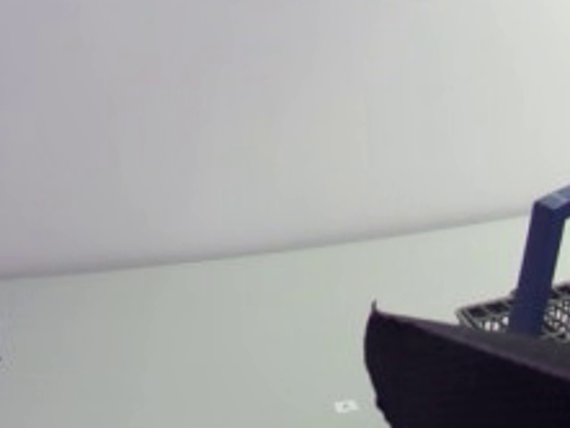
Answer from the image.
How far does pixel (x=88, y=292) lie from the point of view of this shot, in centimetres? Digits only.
69.7
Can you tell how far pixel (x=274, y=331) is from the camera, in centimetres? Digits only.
60.1
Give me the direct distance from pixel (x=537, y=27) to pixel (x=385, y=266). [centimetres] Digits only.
47.6
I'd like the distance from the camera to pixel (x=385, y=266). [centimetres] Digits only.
75.2
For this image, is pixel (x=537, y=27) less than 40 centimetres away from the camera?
No.
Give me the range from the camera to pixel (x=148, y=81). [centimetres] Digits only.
73.0
